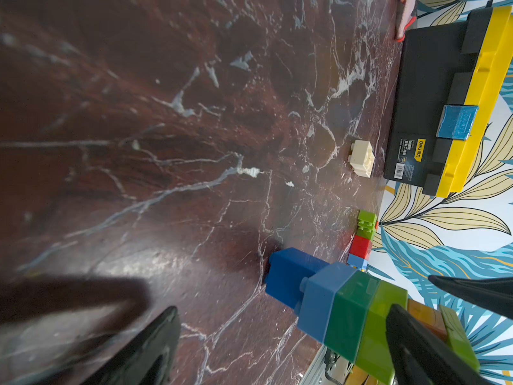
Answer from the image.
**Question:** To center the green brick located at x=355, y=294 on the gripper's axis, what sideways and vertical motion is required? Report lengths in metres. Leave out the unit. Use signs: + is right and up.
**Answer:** +0.044, -0.025

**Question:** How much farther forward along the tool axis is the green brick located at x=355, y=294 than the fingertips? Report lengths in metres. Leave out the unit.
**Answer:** 0.029

